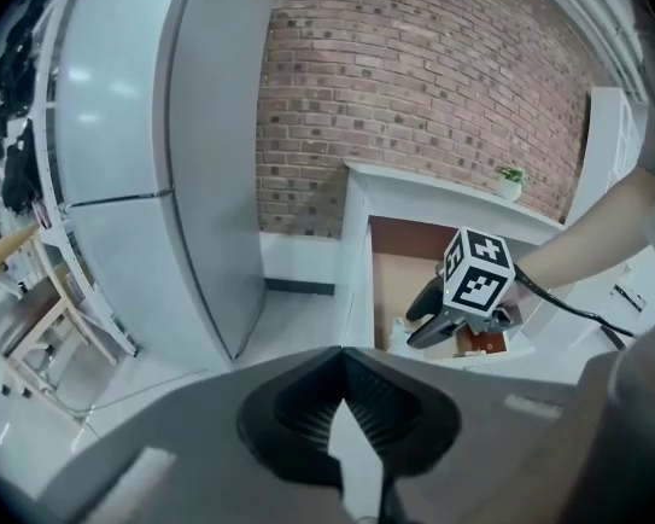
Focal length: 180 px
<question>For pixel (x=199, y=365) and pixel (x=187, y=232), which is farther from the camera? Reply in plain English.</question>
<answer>Pixel (x=199, y=365) is the farther one.</answer>
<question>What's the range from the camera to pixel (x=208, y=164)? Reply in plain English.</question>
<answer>It's roughly 15.8 inches from the lens.</answer>
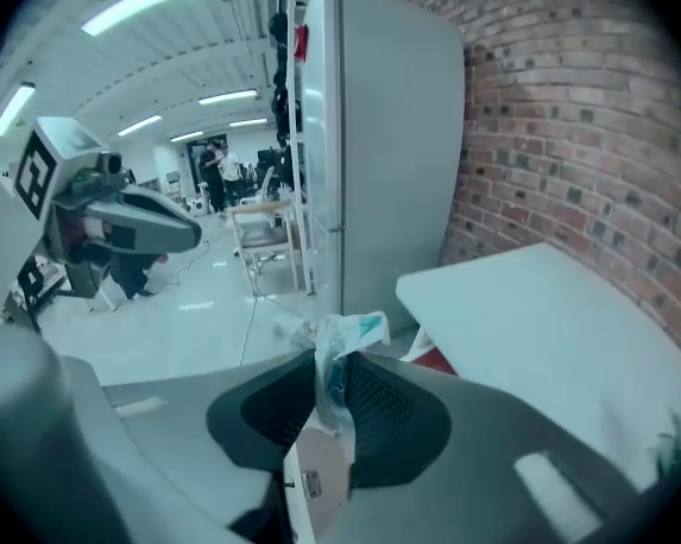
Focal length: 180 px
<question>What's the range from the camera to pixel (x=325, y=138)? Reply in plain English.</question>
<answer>It's roughly 16.6 inches from the lens.</answer>
